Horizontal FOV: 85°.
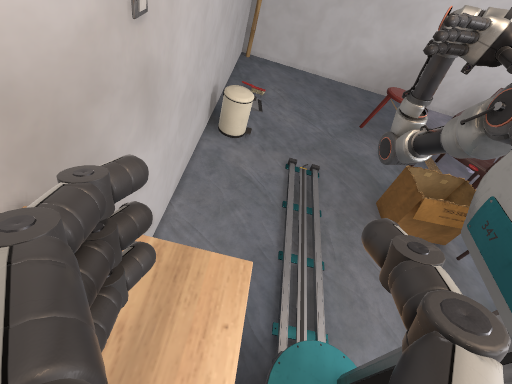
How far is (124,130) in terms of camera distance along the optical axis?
2.883 ft

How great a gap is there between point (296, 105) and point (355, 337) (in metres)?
2.42

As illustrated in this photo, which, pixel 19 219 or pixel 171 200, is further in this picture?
pixel 171 200

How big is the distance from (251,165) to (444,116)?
3409 mm

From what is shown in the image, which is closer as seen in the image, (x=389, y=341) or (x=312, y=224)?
(x=389, y=341)

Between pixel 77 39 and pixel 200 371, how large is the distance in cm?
65.2

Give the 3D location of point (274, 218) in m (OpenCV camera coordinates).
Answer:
(0.128, 0.183, 1.922)

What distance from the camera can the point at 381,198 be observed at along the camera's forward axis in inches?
88.04

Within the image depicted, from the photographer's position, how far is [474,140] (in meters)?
0.53

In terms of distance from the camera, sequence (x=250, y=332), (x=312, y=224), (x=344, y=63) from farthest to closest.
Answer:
(x=344, y=63) → (x=312, y=224) → (x=250, y=332)

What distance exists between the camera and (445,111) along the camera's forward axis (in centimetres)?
407.0

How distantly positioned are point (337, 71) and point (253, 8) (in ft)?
4.51

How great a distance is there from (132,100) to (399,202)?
1.85m

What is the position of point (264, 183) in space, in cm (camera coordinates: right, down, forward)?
(6.5, -6.5, 213.9)

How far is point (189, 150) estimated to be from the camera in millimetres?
2019

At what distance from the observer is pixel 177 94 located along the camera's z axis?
1.35 metres

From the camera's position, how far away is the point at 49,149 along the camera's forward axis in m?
0.56

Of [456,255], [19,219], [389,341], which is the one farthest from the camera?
[456,255]

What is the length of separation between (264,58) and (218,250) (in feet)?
10.34

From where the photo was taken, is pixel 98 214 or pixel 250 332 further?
pixel 250 332

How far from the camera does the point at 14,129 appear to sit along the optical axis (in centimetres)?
46.6

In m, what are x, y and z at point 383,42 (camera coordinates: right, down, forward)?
(1.628, -1.908, 3.557)

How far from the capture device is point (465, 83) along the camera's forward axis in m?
3.77
